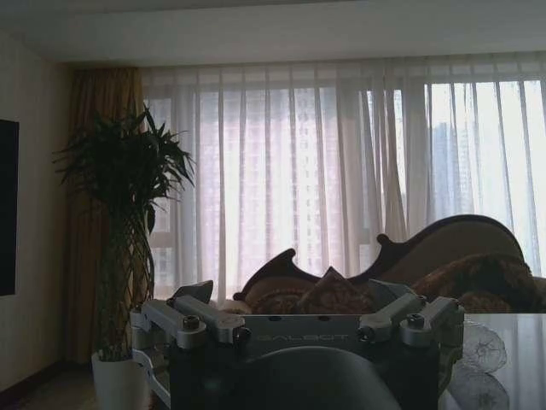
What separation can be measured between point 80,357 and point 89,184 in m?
1.374

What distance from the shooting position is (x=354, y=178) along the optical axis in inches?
102.44

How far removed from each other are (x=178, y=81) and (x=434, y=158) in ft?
6.972

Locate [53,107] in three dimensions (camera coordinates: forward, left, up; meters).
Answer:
(2.387, 1.580, 0.730)

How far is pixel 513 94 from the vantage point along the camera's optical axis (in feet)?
8.525

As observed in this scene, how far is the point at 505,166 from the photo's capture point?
100.91 inches

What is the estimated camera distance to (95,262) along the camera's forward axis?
246.6 cm

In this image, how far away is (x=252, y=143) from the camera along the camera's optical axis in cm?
265.6

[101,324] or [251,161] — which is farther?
[251,161]

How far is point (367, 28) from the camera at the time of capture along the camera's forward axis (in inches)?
81.74

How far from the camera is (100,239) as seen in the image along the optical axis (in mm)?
2497

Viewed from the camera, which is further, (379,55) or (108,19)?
(379,55)

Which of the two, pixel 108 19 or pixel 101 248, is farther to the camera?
pixel 101 248

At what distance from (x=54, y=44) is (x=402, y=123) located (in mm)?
2514

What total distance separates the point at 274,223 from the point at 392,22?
1.543m

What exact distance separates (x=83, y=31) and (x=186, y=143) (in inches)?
38.37

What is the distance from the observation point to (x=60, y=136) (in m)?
2.471

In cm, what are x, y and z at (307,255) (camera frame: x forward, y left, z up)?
(258.2, -25.5, -35.6)

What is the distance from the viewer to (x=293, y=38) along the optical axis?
2.163 meters

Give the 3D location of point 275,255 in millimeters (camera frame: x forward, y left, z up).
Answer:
(2566, -7, -354)

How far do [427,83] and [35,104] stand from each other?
2855 mm
